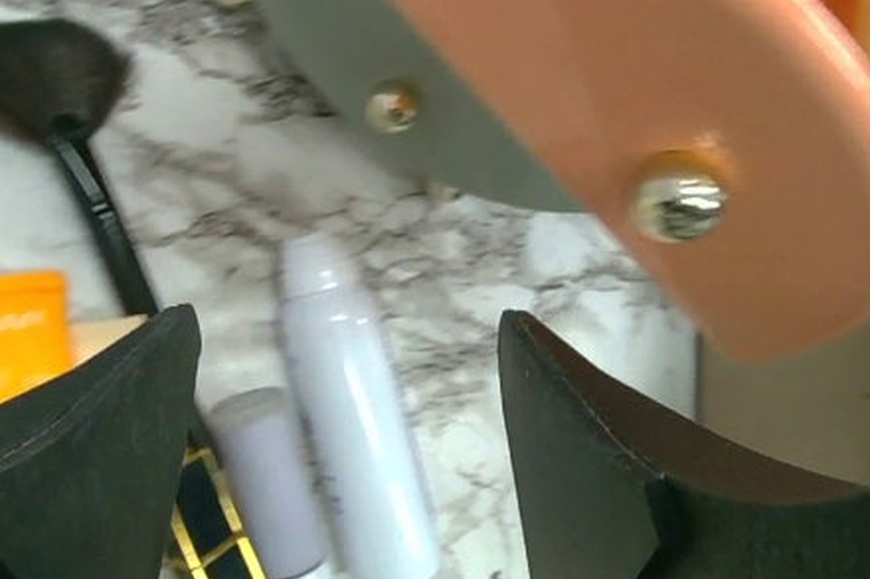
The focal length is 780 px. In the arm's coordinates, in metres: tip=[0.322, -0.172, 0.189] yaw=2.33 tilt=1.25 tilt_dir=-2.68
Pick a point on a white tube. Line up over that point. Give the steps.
White tube: at (343, 376)
Going straight down, the gripper lands at: (34, 377)
Error right in the picture ≈ 0.112 m
Error up in the picture ≈ 0.004 m
Picture right, in the arm's axes = (cos(yaw), sin(yaw)) = (cos(2.33), sin(2.33)) = (-0.688, 0.725)
Picture up, in the arm's axes = (-sin(yaw), cos(yaw)) = (-0.725, -0.688)
Move = error right × picture right + error up × picture up = 0.112 × (-0.688, 0.725) + 0.004 × (-0.725, -0.688) = (-0.080, 0.078) m
Target = tip + move = (0.322, -0.172) + (-0.080, 0.078) = (0.242, -0.094) m
Length of the move = √((-0.080)² + 0.078²) = 0.112 m
Already lined up (within 0.02 m)? 0.112 ≥ 0.02, so no
